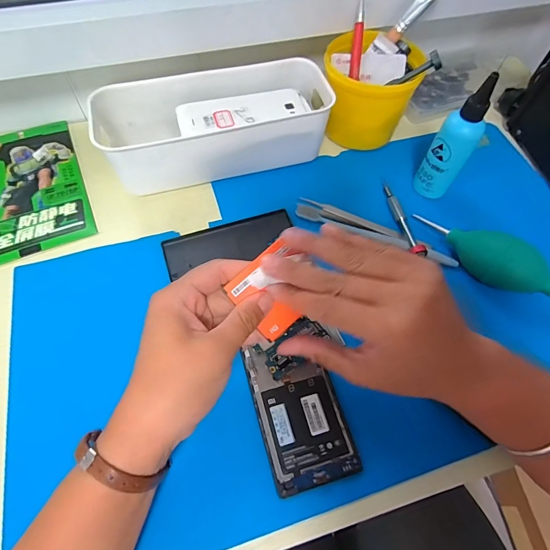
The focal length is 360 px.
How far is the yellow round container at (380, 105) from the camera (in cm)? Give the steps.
Edge pixels: (351, 30), (350, 149)
Actual size across the line of sight ≈ 14.3 cm
Apparent size = sqrt((351 - 350)^2 + (149 - 30)^2) = 119 px
Depth = focal length * actual size / apparent size = 360 * 14.3 / 119 = 43.3 cm
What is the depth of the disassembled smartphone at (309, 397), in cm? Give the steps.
Edge pixels: (297, 322), (337, 480)
Actual size across the line of sight ≈ 13.7 cm
Apparent size = sqrt((337 - 297)^2 + (480 - 322)^2) = 163 px
Depth = focal length * actual size / apparent size = 360 * 13.7 / 163 = 30.3 cm
